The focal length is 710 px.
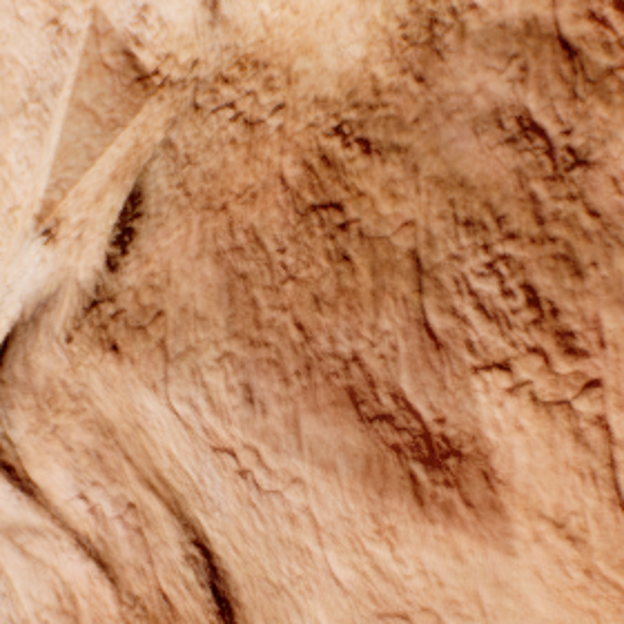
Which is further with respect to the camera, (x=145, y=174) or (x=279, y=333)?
(x=145, y=174)

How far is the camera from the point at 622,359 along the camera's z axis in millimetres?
2272

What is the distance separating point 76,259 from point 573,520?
248 centimetres

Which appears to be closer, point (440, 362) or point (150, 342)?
point (440, 362)

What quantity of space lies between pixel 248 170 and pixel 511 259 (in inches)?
47.2

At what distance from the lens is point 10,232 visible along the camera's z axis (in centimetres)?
455

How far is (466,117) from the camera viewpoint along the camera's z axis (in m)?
2.71

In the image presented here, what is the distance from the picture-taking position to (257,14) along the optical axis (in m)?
3.55

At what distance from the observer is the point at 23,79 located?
4.55 metres

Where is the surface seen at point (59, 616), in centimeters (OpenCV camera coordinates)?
(-134, 162, 358)

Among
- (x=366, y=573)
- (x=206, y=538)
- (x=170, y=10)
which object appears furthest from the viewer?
(x=170, y=10)

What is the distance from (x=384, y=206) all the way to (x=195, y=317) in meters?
0.87

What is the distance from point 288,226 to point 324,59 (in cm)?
77

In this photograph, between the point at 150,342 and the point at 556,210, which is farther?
the point at 150,342

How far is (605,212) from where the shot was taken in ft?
7.92

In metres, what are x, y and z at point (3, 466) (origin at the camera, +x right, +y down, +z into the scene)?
(-1.60, 0.81, 3.60)

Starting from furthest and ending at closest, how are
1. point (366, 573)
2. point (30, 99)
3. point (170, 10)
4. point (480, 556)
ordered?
point (30, 99) > point (170, 10) > point (366, 573) > point (480, 556)

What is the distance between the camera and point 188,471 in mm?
2916

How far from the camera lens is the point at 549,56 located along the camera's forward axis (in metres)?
2.64

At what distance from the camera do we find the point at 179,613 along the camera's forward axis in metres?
3.15

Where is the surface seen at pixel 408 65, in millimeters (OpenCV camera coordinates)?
(372, -917, 2912)

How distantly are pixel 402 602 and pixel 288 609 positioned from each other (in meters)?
0.52

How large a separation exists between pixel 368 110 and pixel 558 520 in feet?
5.58
